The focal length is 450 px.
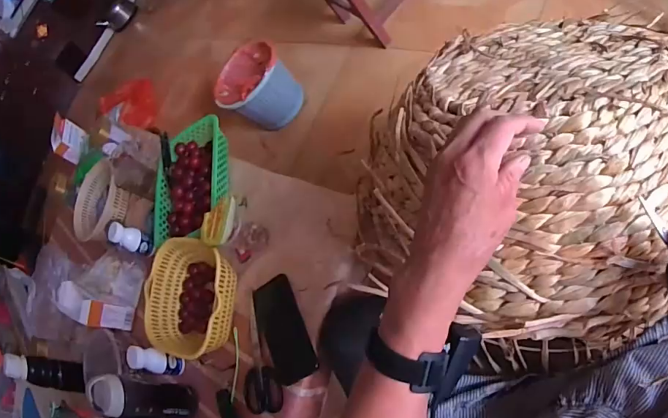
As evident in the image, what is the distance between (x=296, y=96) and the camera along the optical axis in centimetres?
136.5

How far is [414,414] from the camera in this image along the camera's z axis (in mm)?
336

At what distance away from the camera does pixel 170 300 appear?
789mm

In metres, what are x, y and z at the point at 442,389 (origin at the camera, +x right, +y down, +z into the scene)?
(0.090, 0.164, 0.374)

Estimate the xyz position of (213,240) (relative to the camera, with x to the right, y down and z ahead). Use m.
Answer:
(-0.186, 0.049, 0.666)

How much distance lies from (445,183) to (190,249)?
1.980ft

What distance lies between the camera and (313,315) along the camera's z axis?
0.655 meters

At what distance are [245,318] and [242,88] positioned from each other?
821 millimetres

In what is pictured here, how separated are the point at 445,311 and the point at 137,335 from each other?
2.572ft

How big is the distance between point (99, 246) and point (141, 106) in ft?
3.618

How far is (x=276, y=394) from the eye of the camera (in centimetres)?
64.9

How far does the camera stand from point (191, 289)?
792mm

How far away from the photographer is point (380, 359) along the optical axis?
0.346 m

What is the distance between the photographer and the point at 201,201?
32.82 inches

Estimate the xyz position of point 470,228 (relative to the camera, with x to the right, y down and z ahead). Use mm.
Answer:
(101, 15, 323)

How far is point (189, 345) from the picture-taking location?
2.472ft
